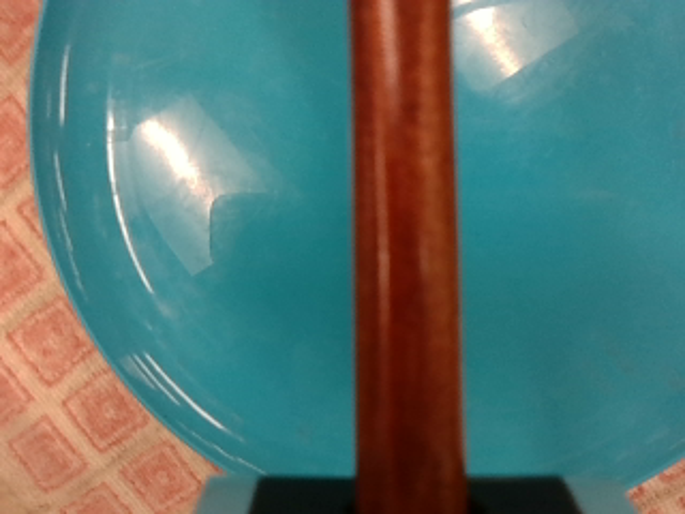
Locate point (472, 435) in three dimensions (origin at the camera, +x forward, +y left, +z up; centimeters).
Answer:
(15.2, -2.7, -4.2)

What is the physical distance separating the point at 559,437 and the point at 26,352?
5.14 inches

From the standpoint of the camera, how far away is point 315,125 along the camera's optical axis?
147 mm

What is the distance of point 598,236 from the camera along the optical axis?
0.144 meters

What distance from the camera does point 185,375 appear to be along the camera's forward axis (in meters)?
0.155

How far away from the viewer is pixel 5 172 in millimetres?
160

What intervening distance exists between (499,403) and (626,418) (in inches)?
1.10

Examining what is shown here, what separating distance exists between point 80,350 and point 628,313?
13.0 cm

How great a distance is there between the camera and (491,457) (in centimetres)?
15.2

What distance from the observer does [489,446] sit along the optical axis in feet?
0.499

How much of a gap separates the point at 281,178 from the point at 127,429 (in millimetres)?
75

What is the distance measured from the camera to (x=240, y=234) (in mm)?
151

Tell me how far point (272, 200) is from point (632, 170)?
0.079m

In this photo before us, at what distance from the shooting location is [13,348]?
16.5 cm

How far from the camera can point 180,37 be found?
0.481ft

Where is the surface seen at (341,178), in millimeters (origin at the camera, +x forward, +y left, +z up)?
(147, 3, 17)

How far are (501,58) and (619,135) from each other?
0.099ft

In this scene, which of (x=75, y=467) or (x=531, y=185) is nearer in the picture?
(x=531, y=185)

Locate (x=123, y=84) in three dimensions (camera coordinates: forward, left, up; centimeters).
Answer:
(14.9, 5.2, 3.9)

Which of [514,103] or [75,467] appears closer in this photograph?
[514,103]
